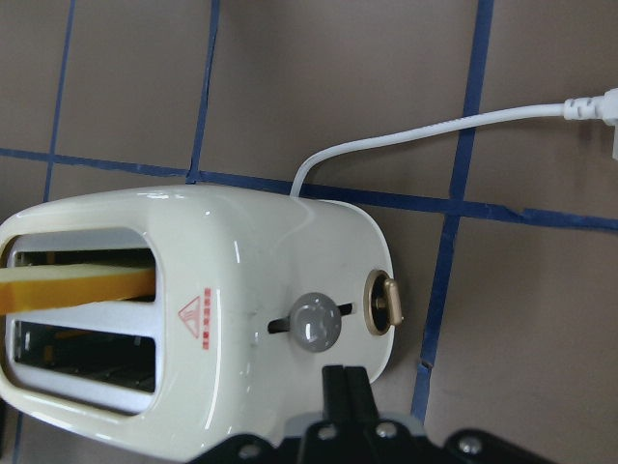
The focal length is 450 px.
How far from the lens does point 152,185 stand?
445 millimetres

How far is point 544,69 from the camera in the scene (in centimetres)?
26.7

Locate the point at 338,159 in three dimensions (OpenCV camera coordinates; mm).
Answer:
(18, -52, 336)

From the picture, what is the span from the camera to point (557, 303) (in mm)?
258

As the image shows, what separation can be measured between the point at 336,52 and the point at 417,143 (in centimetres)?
10.0

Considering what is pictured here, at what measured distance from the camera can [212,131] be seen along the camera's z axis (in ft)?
1.327

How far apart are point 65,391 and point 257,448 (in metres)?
0.189

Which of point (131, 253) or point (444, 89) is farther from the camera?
point (444, 89)

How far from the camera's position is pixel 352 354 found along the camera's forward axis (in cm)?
24.2

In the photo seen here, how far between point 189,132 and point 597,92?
325 millimetres

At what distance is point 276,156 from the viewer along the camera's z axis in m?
0.366

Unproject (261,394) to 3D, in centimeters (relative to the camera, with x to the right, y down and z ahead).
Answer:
(-2.2, 6.7, 18.1)

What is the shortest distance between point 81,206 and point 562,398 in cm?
28.5

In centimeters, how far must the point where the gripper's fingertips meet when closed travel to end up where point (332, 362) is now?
6.3

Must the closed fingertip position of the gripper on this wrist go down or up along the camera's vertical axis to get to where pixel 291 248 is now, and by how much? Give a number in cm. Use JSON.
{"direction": "up", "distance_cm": 5.1}

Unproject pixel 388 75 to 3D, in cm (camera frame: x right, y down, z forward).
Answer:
(5.3, -10.9, 31.8)

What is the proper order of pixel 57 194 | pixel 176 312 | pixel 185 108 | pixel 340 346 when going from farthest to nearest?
pixel 57 194
pixel 185 108
pixel 340 346
pixel 176 312

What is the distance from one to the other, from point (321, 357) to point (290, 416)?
1.16 inches

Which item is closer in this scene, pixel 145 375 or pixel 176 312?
pixel 176 312

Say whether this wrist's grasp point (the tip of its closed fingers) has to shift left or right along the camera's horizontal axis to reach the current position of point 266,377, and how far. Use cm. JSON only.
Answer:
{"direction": "left", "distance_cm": 3.1}

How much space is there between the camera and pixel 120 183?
470 mm

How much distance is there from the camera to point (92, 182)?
49.6 cm

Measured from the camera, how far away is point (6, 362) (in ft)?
0.896

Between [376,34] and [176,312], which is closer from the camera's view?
[176,312]

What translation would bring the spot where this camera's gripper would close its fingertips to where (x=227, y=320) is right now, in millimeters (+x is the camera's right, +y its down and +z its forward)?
(-46, -24, 18)

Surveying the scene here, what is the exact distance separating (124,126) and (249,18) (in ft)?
0.600

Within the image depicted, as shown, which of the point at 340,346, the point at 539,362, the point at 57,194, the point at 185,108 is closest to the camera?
the point at 340,346
